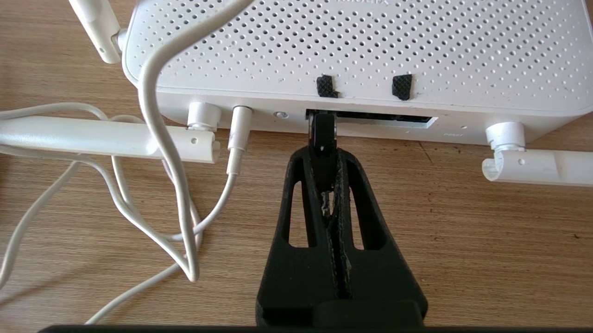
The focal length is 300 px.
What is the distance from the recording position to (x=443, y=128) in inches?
5.85

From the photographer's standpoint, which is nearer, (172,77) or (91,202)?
(172,77)

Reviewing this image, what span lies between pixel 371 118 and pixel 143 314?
0.479 ft

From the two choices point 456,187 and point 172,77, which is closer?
point 172,77

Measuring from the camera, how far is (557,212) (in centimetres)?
15.5

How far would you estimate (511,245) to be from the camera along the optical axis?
150 mm

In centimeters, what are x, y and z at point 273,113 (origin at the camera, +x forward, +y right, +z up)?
(14.6, -1.2, 2.8)

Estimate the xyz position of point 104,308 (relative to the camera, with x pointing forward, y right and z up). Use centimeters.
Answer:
(14.3, -9.3, -6.6)

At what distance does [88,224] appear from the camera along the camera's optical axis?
0.156 meters

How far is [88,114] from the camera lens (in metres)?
0.167

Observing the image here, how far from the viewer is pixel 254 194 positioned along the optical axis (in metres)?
0.159

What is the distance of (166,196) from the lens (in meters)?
0.159

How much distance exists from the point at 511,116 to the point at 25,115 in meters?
0.227

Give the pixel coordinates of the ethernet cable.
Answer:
(322,134)

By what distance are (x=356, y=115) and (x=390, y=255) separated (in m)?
0.082

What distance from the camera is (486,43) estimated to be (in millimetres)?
137

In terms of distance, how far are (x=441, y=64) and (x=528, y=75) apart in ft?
0.128

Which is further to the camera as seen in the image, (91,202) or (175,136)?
(91,202)
